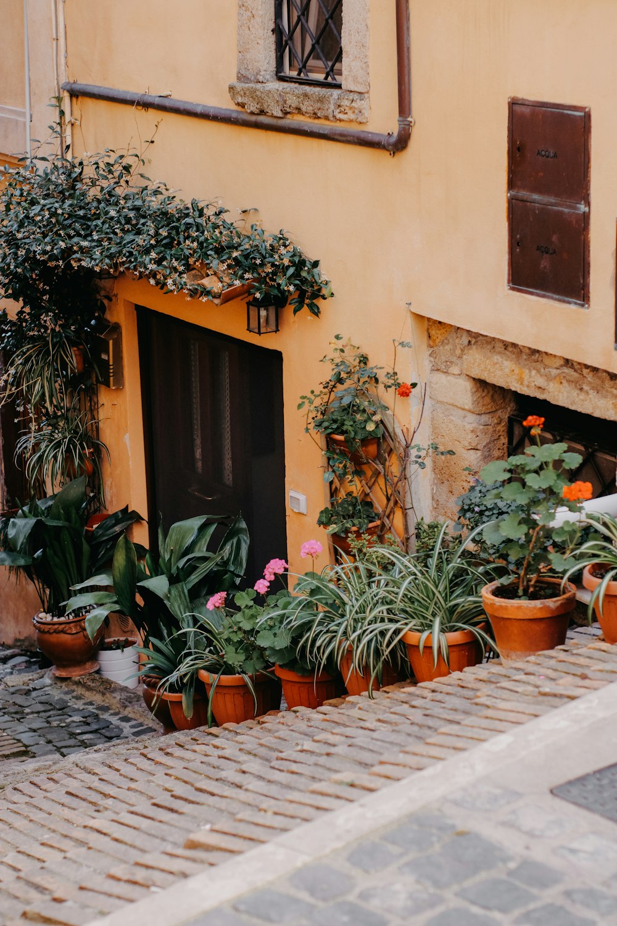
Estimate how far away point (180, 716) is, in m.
6.113
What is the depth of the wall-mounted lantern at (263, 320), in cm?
665.2
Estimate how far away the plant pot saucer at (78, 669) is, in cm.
793.0
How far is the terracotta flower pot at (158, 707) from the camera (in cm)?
638.3
